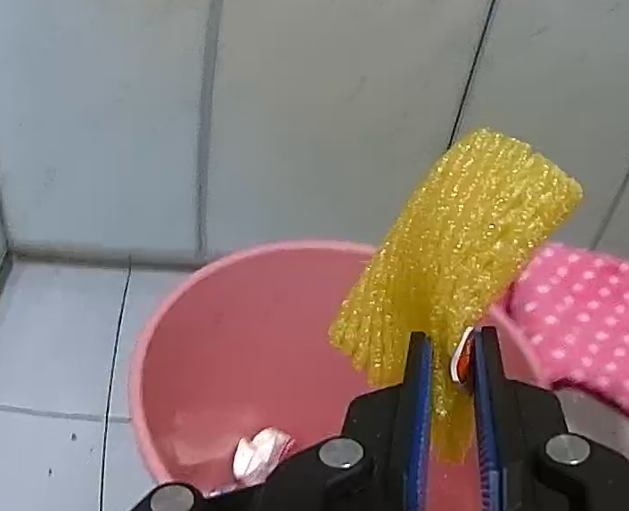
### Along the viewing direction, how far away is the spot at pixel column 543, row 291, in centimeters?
33.8 cm

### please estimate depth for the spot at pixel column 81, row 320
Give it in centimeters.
87.1 cm

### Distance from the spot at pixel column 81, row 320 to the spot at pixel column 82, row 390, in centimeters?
13.9 cm

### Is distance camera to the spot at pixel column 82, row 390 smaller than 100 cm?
Yes

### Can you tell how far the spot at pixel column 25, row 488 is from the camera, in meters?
0.634 m

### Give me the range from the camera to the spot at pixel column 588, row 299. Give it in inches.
13.5 in

